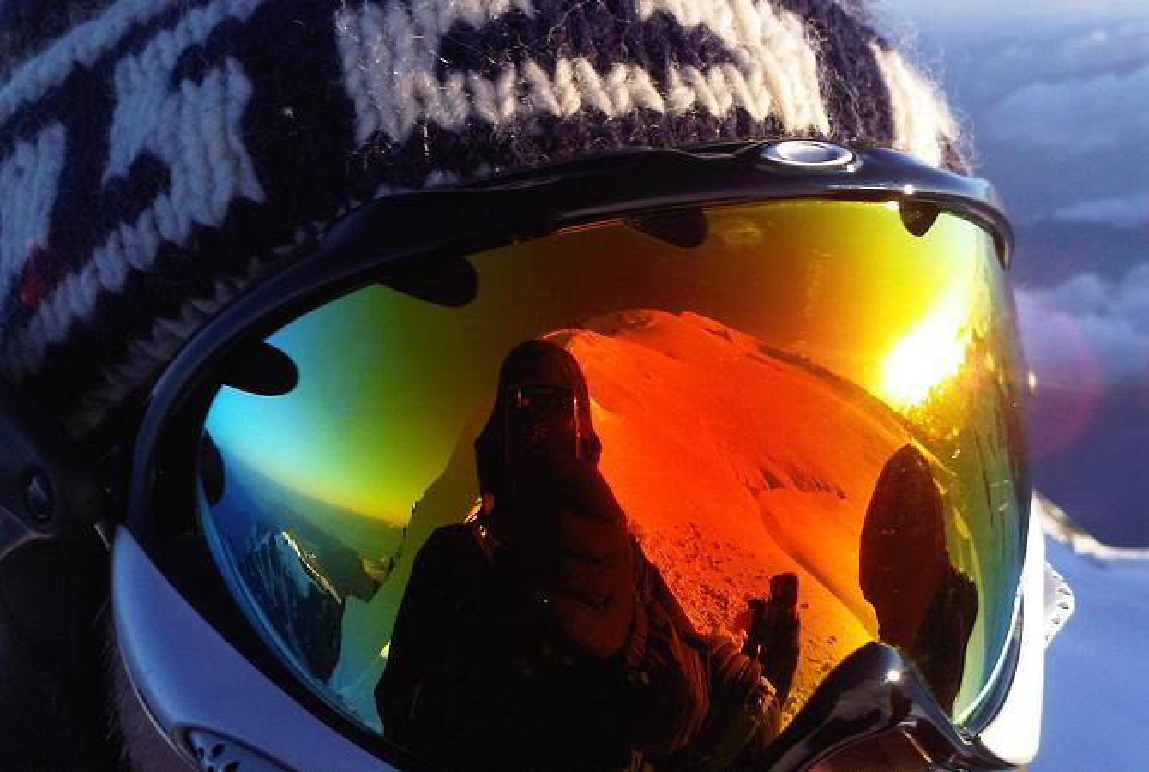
Is the mirrored lens at column 637, row 489 at less than 200 mm from the camera?
A: No
B: Yes
Answer:
A: No
Is point column 793, row 179 at less than 160 mm from the camera?
A: Yes
B: No
Answer:
B: No
Is point column 904, row 304 at less than 300 mm from the camera?
A: No
B: Yes
Answer:
A: No
Is point column 868, row 90 at less than 200 mm from the camera?
A: No
B: Yes
Answer:
A: No
Is point column 793, row 620 at less than 200 mm from the camera?
A: No
B: Yes
Answer:
A: No
How far off is the mirrored lens at column 637, row 489 from point column 793, row 620?
A: 12 mm
B: 6 mm
C: 22 mm
D: 42 mm
Answer:
D: 42 mm
